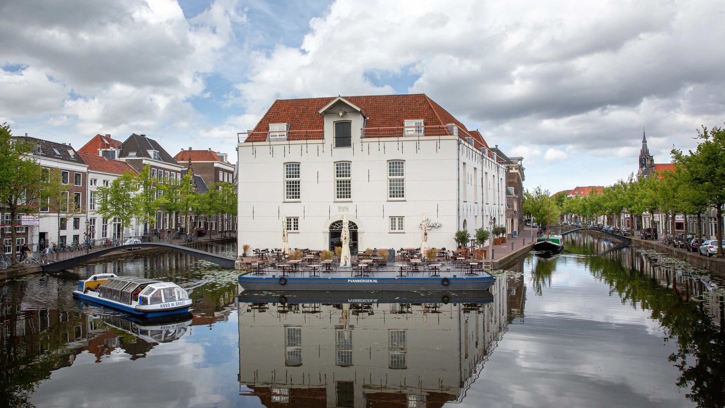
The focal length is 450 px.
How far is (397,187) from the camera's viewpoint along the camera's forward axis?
109 feet

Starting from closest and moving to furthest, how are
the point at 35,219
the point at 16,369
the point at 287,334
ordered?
1. the point at 16,369
2. the point at 287,334
3. the point at 35,219

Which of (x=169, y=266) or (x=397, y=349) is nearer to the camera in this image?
(x=397, y=349)

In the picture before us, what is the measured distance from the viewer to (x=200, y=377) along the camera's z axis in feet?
37.6

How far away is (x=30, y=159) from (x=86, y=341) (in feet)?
82.8

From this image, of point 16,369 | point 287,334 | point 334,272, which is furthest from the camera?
point 334,272

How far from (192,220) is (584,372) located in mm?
64454

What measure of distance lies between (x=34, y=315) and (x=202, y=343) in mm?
9046

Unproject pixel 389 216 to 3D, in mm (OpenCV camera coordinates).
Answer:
(2019, 927, 33031)

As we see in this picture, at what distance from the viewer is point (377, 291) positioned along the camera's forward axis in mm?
22250

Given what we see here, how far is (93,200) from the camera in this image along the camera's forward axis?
158 ft

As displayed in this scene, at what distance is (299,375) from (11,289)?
2201 cm

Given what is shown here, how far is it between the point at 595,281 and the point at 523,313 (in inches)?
453

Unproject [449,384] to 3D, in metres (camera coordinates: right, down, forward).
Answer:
(2.09, 4.35, 10.80)

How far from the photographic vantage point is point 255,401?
1005 centimetres

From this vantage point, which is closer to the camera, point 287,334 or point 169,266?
point 287,334

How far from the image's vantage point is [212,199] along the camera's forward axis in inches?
2440

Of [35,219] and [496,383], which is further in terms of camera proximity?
[35,219]

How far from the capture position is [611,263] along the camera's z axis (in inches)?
1431

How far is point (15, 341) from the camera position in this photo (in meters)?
14.6

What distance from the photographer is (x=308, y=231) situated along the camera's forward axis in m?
33.7

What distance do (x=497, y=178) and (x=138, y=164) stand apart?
4756cm

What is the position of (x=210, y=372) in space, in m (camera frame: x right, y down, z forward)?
(-4.01, 4.45, 11.86)
